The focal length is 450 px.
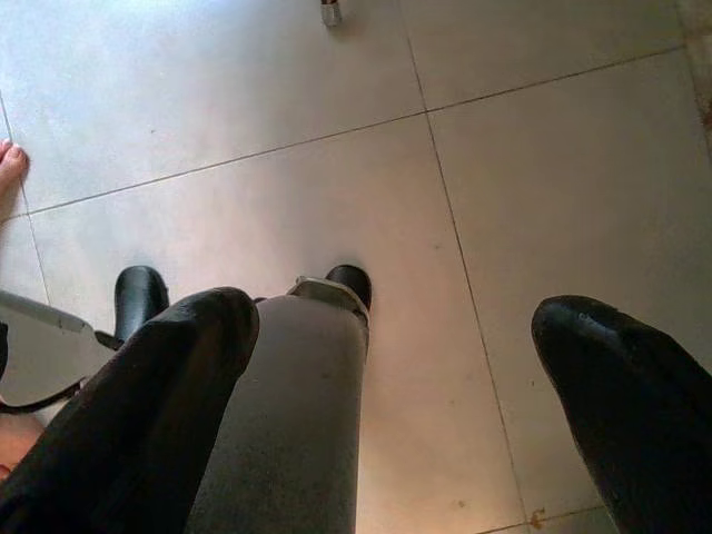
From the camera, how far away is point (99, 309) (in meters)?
0.622

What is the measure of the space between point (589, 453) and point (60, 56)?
765mm

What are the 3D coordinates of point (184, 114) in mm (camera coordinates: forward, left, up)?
(605, 233, 200)

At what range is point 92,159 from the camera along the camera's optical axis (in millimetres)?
613

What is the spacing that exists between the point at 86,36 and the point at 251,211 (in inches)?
13.10

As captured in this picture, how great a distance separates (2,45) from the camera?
24.31 inches

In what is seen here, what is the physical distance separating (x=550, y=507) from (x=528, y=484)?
4.7 cm

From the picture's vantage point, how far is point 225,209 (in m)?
0.607

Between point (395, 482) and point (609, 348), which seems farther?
point (395, 482)

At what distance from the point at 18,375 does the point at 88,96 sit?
16.87 inches

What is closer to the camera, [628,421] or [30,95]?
[628,421]

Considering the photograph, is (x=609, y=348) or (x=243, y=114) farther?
(x=243, y=114)

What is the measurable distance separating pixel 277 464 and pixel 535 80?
619 mm

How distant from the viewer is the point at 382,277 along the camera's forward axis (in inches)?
23.66

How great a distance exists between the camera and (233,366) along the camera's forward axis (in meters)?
0.092

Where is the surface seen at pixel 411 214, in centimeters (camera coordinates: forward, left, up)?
(59.7, -7.1, 6.4)

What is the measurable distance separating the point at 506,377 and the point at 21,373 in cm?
53.1

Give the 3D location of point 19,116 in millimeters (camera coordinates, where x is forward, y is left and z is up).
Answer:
(618, 466, 202)

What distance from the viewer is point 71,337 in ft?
1.204

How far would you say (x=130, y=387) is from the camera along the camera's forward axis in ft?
0.203

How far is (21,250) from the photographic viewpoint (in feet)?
2.046
